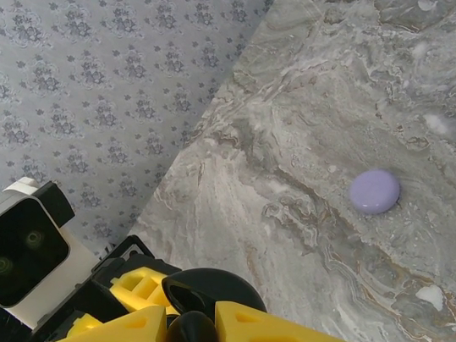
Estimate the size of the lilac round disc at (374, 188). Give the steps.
Actual span ≈ 4.8 cm
Endpoints: (374, 169), (374, 213)
Span in pixels = 213 - 169 = 44 px
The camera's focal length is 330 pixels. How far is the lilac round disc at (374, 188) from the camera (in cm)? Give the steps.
Depth = focal length * actual span / span in pixels = 330 * 4.8 / 44 = 36.0 cm
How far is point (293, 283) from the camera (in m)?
0.39
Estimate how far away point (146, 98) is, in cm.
70.5
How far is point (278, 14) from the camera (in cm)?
65.0
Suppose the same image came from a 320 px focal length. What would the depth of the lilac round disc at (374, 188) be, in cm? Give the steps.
Depth = focal length * actual span / span in pixels = 320 * 4.8 / 44 = 34.9 cm
